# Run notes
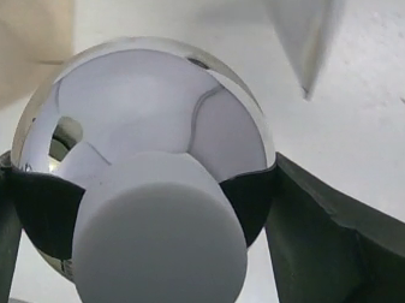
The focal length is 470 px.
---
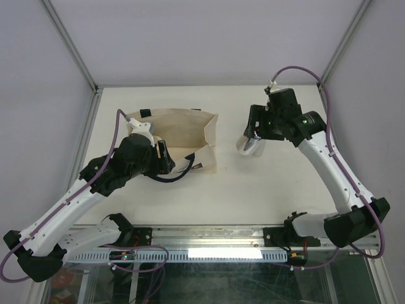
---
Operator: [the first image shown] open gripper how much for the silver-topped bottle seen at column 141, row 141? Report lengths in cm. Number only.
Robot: 6.9
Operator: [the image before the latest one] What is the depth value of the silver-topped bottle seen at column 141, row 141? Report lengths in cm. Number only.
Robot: 11.3
